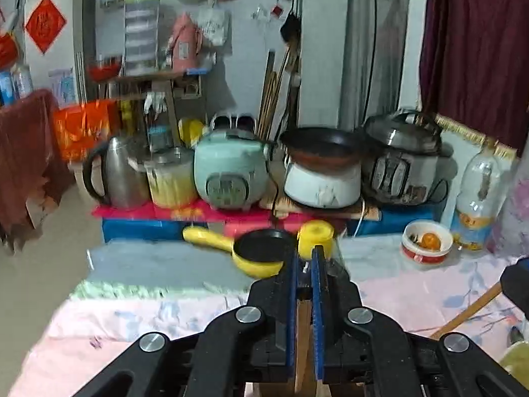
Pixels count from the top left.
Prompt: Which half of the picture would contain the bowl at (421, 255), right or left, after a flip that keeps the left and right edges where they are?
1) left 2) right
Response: 2

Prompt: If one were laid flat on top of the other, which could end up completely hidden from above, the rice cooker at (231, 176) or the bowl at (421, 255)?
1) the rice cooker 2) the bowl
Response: 2

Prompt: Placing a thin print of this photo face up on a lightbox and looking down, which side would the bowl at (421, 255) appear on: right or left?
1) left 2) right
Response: 2

